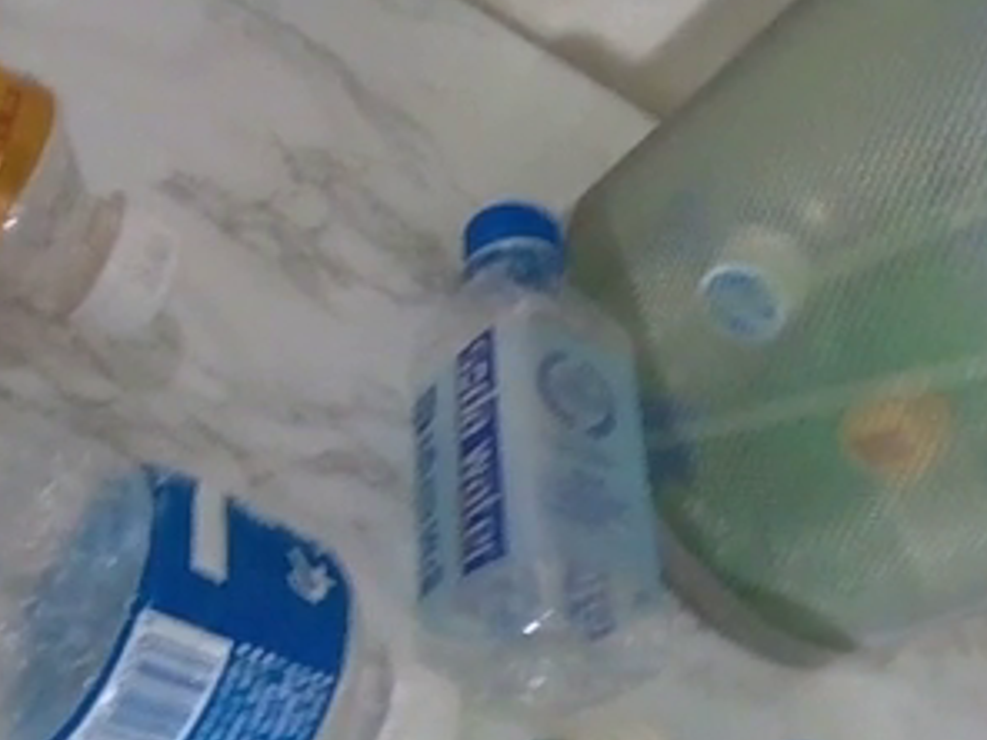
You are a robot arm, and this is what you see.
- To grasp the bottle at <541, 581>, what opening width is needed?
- Around 6.3 cm, I'd say.
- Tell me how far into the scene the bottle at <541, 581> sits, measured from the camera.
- Approximately 33.3 cm.
